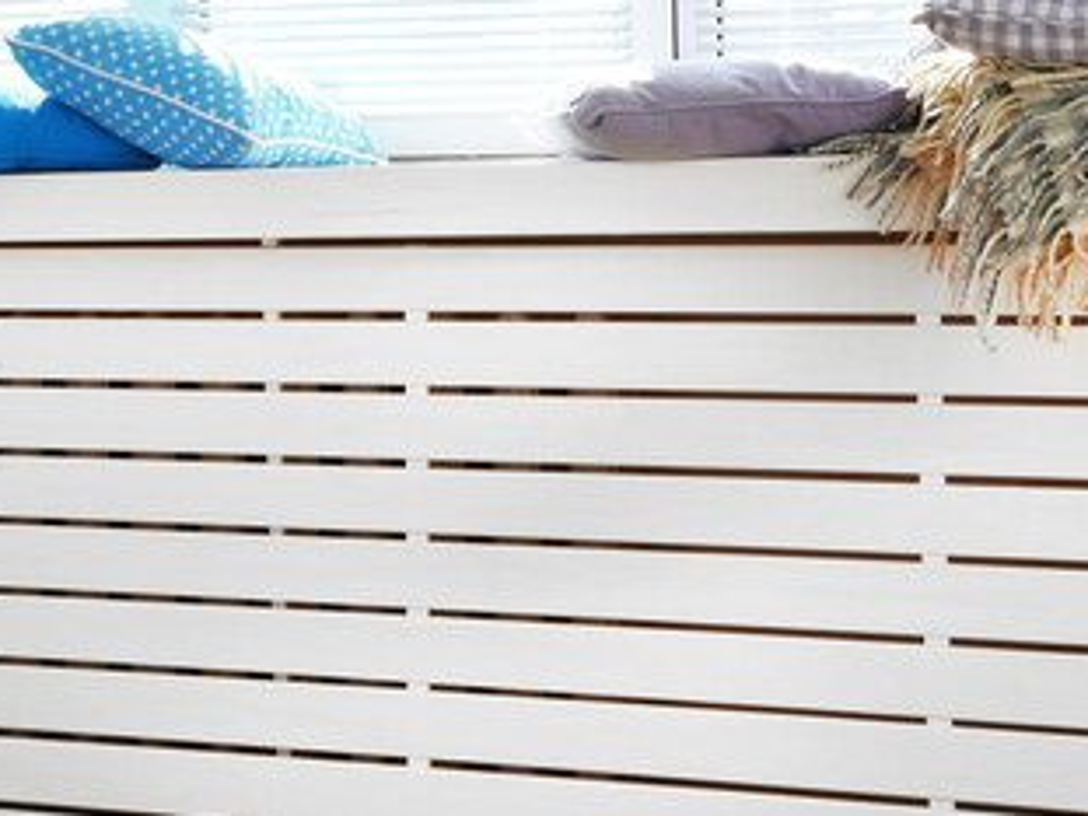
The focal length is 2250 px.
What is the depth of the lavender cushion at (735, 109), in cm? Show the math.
Opposite edges: (558, 118), (909, 98)
Real span ≈ 33.5 cm
Apparent span = √((909 - 558)² + (118 - 98)²) = 352 px
Depth = focal length × real span / apparent span = 2250 × 33.5 / 352 = 214.1 cm
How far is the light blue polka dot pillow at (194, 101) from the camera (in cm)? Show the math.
Opposite edges: (6, 41), (382, 159)
Real span ≈ 40.8 cm
Apparent span = √((382 - 6)² + (159 - 41)²) = 394 px
Depth = focal length × real span / apparent span = 2250 × 40.8 / 394 = 233.0 cm
